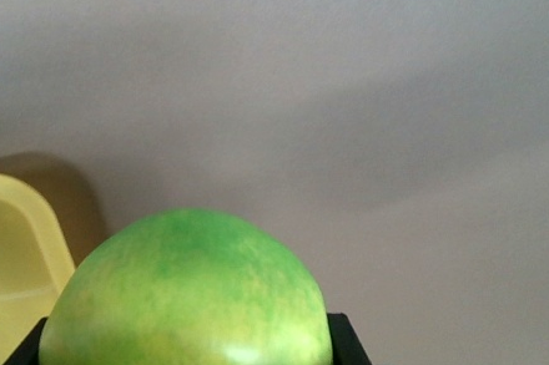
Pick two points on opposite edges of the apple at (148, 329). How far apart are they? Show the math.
Actual span ≈ 7.3 cm
Edges: (44, 329), (327, 329)
Span in the image = 327 - 44 = 283 px
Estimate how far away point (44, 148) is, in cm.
28.2
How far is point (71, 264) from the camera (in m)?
0.272
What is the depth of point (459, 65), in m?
0.284
